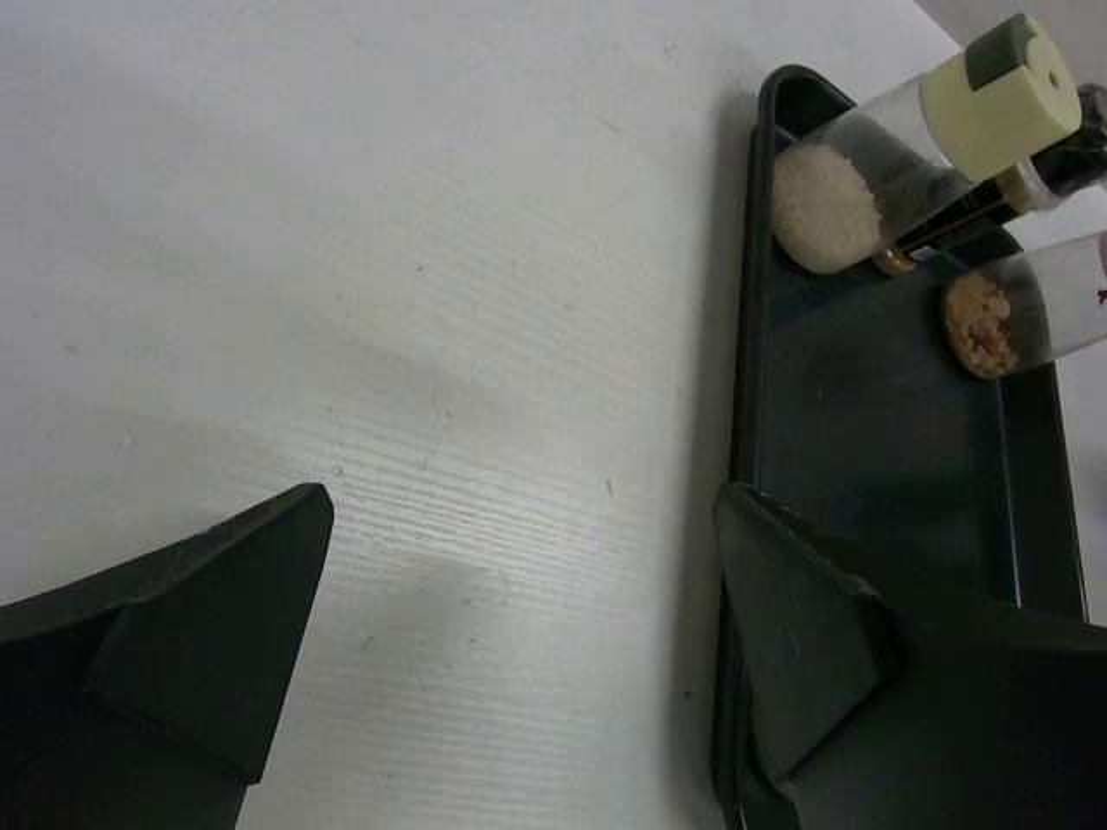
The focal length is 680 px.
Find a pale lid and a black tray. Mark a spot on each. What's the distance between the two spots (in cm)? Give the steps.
Pale lid: at (1000, 102), depth ~ 23.2 cm
Black tray: at (912, 457), depth ~ 32.7 cm
Gap in the image plane ~ 13.0 cm
Depth gap = 32.7 - 23.2 = 9.5 cm
Total distance = sqrt(gap in the image plane**2 + depth gap**2) = sqrt(13.0**2 + 9.5**2) = 16.1 cm
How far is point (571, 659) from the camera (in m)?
0.204
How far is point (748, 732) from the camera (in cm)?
22.1
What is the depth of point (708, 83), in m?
0.315
